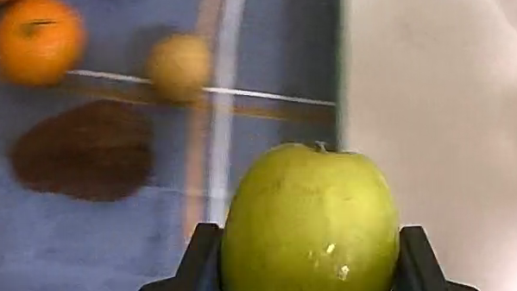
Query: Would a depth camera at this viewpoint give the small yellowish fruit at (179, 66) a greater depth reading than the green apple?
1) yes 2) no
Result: 1
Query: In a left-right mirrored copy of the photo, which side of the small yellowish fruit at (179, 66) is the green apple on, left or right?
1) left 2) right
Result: 1
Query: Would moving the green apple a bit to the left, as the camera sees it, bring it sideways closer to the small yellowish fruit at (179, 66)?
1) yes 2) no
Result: 1
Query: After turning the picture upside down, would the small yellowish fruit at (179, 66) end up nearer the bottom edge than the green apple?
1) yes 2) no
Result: 1
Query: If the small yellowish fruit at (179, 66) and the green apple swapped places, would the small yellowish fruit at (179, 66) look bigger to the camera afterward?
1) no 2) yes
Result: 2
